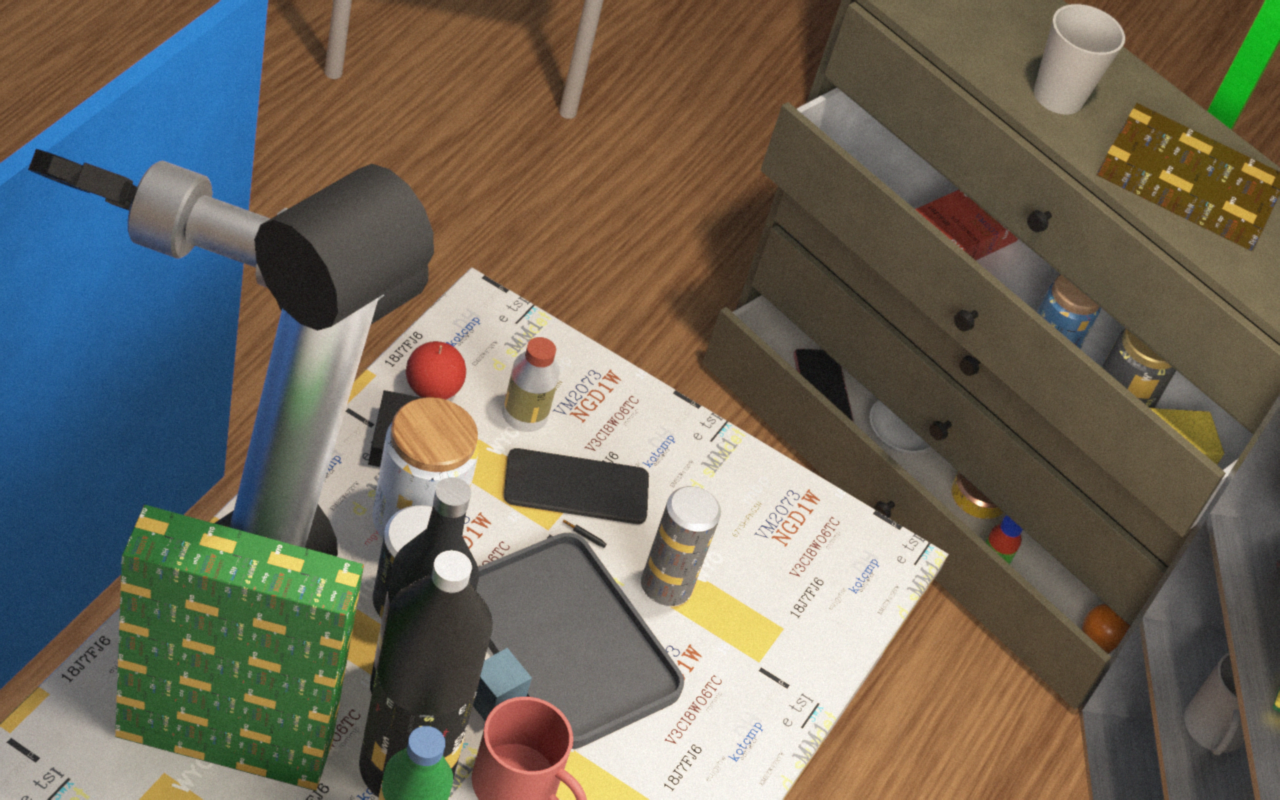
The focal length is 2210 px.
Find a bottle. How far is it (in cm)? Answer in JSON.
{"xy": [427, 665], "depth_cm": 181.4}
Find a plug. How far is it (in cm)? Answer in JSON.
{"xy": [586, 534], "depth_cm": 221.6}
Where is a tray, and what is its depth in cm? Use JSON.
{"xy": [577, 637], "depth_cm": 213.8}
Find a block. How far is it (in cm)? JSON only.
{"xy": [500, 682], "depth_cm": 203.1}
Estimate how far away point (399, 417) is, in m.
2.087
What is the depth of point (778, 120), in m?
2.885
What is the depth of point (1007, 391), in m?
2.905
